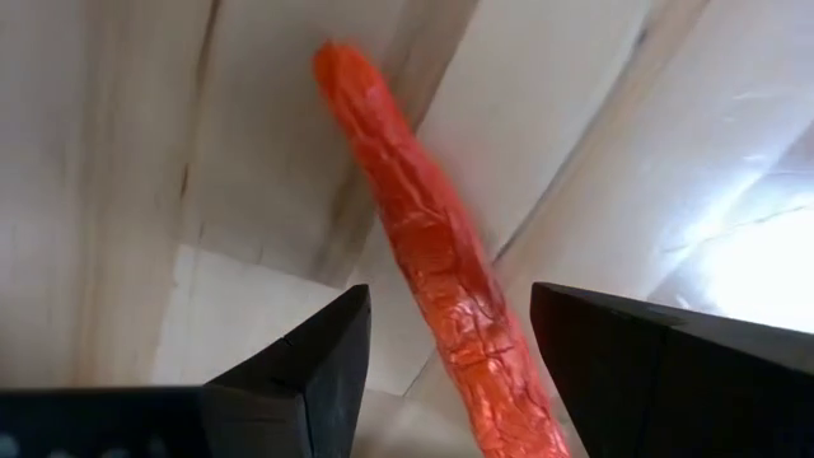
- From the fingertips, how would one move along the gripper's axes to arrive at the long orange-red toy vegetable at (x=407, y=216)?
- Left by 12 mm, up by 28 mm, back by 13 mm.
